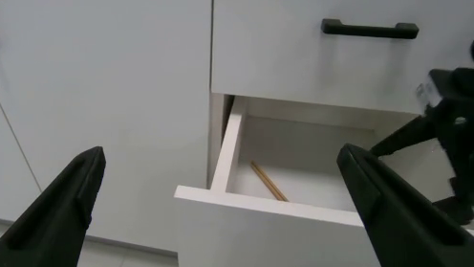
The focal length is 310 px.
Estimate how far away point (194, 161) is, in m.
0.55
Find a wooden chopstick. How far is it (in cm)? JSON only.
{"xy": [254, 166], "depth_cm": 58.7}
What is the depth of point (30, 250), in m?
0.08
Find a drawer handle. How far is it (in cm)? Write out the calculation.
Location: (405, 32)
Edge pixels: (321, 26), (417, 31)
Span in the image = √((417 - 321)² + (31 - 26)²) = 96 px
True span ≈ 10.4 cm
Depth = focal length · true span / span in the image = 310 · 10.4 / 96 = 33.6 cm
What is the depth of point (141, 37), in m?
0.43
